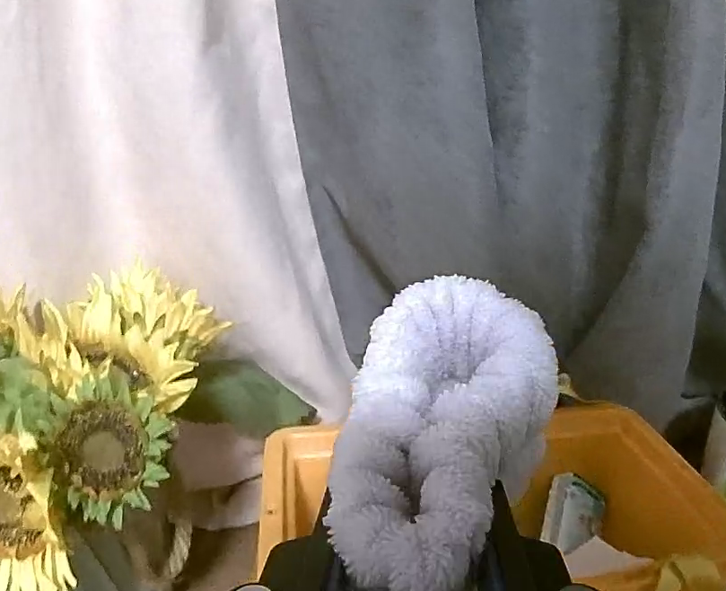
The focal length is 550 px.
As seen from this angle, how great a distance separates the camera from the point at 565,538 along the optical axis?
36.1 centimetres

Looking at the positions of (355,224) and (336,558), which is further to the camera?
(355,224)

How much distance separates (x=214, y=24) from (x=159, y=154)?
100 millimetres

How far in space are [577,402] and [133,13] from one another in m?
0.443

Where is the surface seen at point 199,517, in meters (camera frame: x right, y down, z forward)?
(-0.160, 0.207, 0.480)

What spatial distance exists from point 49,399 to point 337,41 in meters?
0.304

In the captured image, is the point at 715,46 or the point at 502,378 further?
the point at 715,46

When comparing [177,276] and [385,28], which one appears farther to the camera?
[177,276]

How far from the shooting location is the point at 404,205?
397 millimetres

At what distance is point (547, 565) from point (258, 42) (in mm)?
431

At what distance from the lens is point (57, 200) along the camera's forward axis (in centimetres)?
37.0

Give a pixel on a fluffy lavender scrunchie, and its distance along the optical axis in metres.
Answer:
(443, 442), 0.102 metres

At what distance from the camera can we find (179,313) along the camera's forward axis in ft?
1.080

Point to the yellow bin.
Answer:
(672, 482)

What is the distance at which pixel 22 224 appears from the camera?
356 mm

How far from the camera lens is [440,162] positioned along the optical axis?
0.372 metres

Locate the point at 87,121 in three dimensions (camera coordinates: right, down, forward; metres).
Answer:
(-0.209, -0.134, 0.367)

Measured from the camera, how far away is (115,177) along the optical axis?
38.6 centimetres

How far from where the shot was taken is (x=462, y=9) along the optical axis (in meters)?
0.328

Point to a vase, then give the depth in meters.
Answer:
[121,580], 0.295 meters
